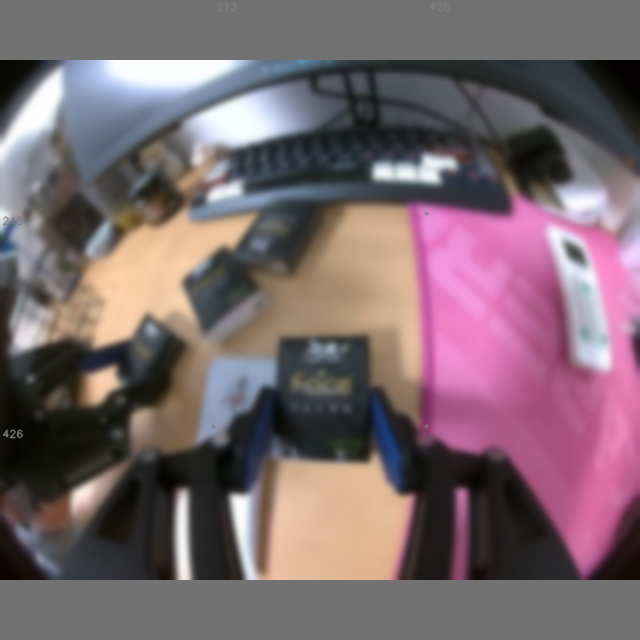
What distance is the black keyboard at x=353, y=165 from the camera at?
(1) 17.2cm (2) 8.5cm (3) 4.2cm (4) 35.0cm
(1)
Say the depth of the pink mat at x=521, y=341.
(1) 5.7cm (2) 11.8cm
(2)
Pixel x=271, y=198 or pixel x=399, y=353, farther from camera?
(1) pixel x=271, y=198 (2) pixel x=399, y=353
(1)
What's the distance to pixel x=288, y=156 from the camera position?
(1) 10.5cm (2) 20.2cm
(2)
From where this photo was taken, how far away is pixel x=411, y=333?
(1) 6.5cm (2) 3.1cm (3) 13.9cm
(3)
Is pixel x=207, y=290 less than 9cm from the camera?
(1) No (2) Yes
(1)
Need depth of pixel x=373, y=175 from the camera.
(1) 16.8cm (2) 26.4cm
(1)
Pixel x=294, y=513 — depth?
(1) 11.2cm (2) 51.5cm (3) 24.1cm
(1)
